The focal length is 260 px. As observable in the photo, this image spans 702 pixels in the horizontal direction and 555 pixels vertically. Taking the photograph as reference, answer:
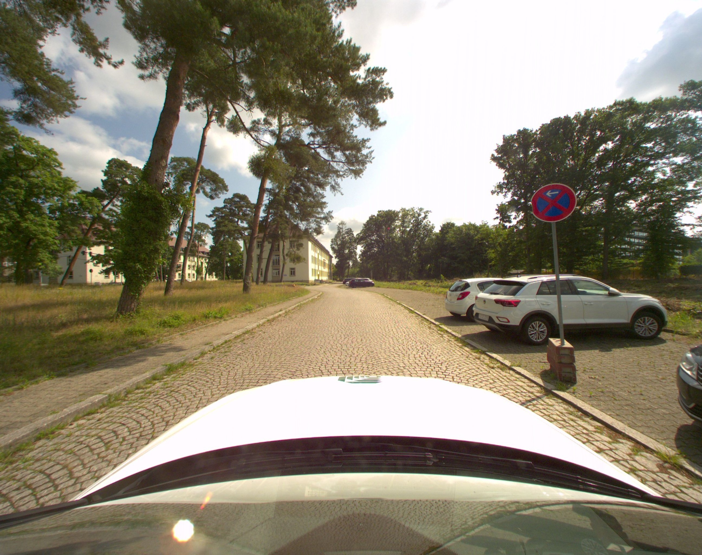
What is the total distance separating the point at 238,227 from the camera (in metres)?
47.0

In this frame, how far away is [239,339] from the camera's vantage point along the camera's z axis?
724 cm

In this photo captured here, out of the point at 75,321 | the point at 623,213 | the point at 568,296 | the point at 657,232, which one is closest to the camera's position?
the point at 568,296

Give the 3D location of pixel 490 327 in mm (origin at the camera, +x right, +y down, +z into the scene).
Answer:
(3233, 1222, 6295)

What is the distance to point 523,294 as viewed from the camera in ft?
20.0

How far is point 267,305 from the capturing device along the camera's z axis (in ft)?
47.3

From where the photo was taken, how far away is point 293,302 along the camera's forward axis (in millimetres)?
16961

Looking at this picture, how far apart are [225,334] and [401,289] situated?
2706cm

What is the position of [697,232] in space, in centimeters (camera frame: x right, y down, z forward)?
(4167, -529, 3207)

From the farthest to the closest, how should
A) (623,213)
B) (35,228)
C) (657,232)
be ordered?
(623,213) → (657,232) → (35,228)

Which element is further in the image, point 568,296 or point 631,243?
point 631,243

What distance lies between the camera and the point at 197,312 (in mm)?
10103

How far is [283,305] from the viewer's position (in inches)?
594

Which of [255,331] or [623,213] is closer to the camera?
[255,331]

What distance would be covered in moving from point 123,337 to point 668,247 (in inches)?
2063

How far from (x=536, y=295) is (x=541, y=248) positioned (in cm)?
5266

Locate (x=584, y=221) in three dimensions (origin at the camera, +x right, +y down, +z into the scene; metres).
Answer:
(33.02, -7.73, 37.95)

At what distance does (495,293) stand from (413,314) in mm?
5391

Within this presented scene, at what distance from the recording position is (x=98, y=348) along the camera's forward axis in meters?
5.31

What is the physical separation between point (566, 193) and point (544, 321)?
309 centimetres

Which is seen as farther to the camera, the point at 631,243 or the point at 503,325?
the point at 631,243

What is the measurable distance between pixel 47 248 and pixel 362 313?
134 ft

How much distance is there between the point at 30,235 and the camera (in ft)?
94.2
